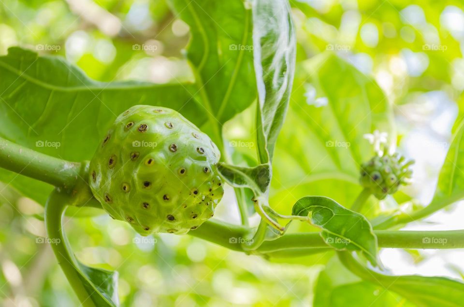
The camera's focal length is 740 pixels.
The green stem @ (242,205) to the point at (341,107), how far?

roughly 0.128 metres

Which is at a greater distance from the camera, the unripe green noni fruit @ (156,172) or the green leaf @ (328,131)?

The green leaf, it's more distant.

Please compute the straight-line distance between the green leaf @ (328,131) and the unripe green noni fruit @ (156,172).

Somewhere around 0.175 metres.

Along the viewing direction, how far away is the point at (122,147)?

Its depth is about 0.312 metres.

Please tell me the depth of the green stem @ (242,205) as seen from the camera.

That's 0.356 metres.

distance from camera to the point at (341,107)?

I'd say 0.455 metres.

